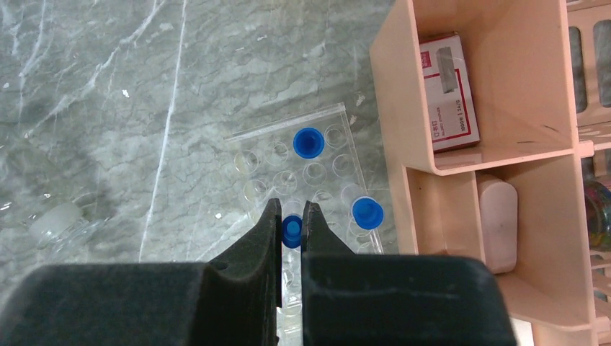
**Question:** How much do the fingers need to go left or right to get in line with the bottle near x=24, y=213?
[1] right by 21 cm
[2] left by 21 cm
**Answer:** 2

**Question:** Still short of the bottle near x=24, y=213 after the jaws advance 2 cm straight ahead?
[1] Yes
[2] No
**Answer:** 1

